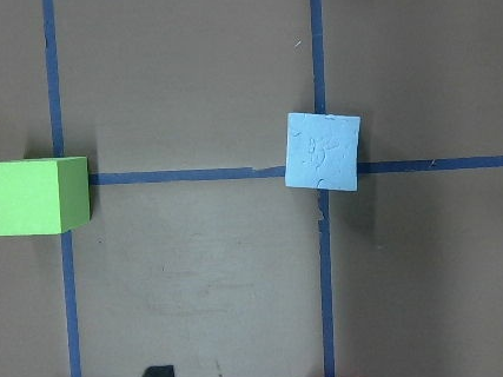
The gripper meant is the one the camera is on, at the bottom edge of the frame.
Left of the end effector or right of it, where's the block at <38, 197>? Left
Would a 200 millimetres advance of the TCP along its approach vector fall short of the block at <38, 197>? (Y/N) Y
